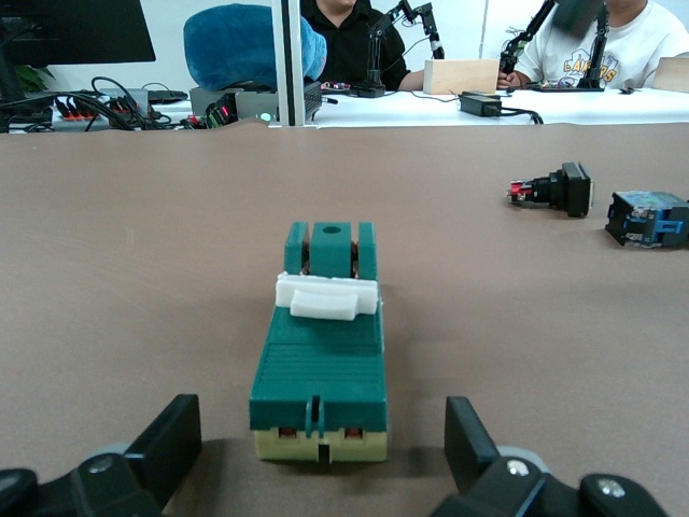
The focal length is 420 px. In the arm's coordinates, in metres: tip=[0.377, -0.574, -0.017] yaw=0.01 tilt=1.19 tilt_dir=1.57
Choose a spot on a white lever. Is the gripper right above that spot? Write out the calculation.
White lever: at (325, 296)
Where the gripper would land: (321, 420)
Offset right in the picture ≈ 0.003 m
Offset up in the picture ≈ 0.010 m
Picture right, in the arm's axes = (cos(yaw), sin(yaw)) = (cos(0.01), sin(0.01)) = (1.000, 0.010)
Picture up, in the arm's axes = (-sin(yaw), cos(yaw)) = (-0.010, 1.000)
Move = offset right · picture right + offset up · picture up = 0.003 · (1.000, 0.010) + 0.010 · (-0.010, 1.000) = (0.003, 0.010) m
Target = tip + move = (0.377, -0.574) + (0.003, 0.010) = (0.380, -0.564) m
Distance to move = √(0.003² + 0.010²) = 0.010 m
Lined up (within 0.02 m)? 0.010 < 0.02, so yes
